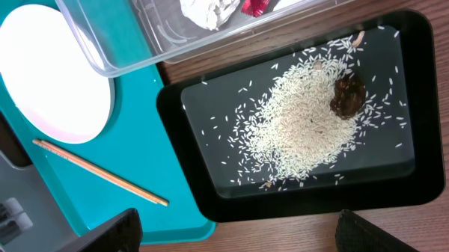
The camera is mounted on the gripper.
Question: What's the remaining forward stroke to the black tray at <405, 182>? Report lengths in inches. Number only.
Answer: 6.1

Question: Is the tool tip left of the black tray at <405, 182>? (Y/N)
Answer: Y

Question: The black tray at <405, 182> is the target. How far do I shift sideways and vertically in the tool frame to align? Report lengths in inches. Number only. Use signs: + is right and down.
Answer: [7.4, 3.7]

